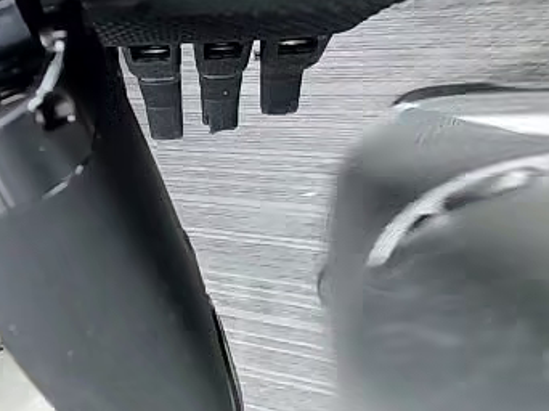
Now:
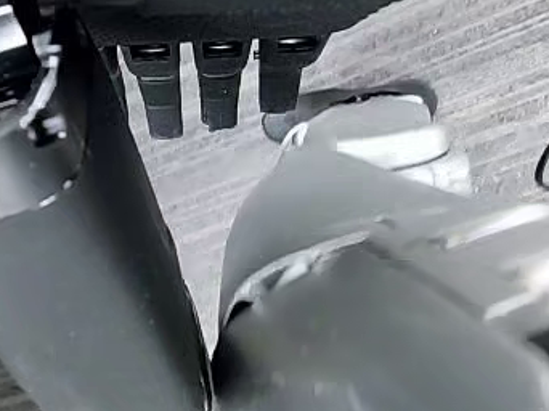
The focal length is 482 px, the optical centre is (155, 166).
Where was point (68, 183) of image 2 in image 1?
moved
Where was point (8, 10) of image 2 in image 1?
moved
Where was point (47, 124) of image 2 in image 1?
moved
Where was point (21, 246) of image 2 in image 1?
moved
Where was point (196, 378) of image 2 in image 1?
on the gripper
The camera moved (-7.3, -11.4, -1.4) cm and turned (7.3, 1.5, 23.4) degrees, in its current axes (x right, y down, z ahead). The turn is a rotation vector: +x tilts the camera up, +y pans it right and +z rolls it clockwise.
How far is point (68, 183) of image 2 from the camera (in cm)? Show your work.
In image 1: it moved, so can't triangulate
Depth by eye ≈ 7.1 cm
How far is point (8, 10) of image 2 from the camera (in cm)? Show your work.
In image 1: it moved, so can't triangulate
Depth by eye ≈ 6.3 cm
